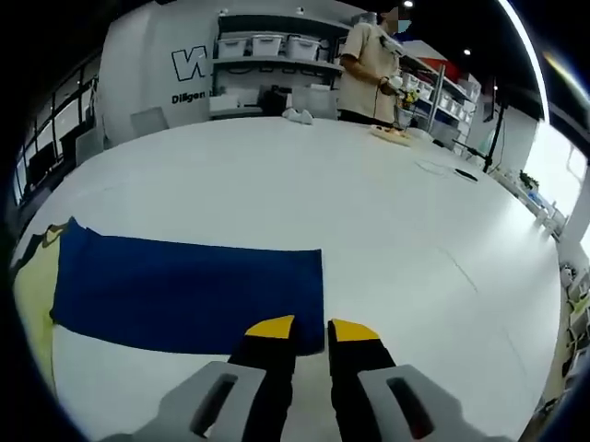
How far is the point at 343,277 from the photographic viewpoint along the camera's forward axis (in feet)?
0.516

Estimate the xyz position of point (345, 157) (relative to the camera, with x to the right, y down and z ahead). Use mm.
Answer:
(83, -159, 395)

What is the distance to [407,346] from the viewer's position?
11.0 centimetres

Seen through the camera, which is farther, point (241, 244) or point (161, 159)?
point (161, 159)

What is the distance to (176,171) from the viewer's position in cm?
28.6

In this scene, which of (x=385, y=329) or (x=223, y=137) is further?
(x=223, y=137)

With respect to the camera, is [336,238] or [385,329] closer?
[385,329]

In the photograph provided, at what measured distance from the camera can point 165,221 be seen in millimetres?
185

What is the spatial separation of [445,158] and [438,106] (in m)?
2.590

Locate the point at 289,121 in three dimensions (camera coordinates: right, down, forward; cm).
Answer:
(-7.0, -46.2, 72.1)

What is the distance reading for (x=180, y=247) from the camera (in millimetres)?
154

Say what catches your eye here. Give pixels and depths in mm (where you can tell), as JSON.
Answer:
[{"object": "blue sleeve", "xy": [184, 290], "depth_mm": 123}, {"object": "person", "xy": [369, 64]}]

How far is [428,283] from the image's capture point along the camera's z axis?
0.157m

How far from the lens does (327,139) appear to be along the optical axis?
20.13 inches

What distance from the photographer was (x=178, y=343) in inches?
3.70

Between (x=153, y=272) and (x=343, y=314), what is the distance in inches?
6.35

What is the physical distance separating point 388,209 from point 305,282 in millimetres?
169

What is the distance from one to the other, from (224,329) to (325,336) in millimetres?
68
